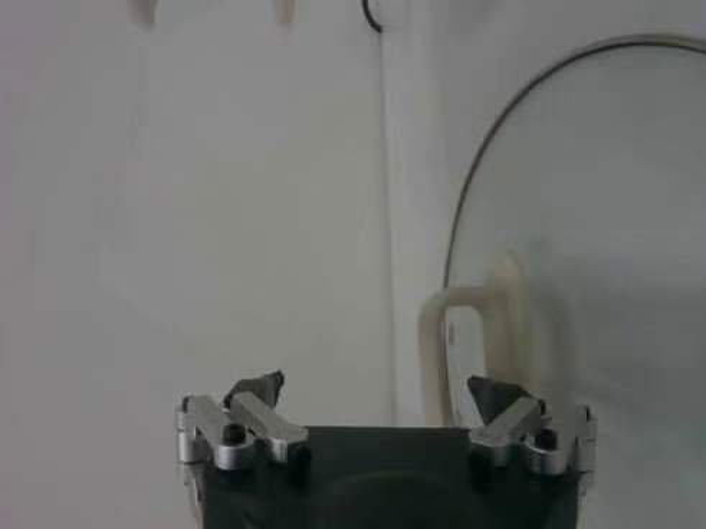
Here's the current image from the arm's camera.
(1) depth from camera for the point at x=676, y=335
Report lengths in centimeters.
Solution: approx. 16.4cm
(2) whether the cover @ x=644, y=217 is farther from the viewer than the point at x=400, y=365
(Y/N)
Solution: N
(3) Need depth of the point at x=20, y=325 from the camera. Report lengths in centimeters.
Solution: approx. 47.7cm
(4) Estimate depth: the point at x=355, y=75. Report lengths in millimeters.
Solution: approx. 540mm
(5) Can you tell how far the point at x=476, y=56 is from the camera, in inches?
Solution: approx. 11.9in
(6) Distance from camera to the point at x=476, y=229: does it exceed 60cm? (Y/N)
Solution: N
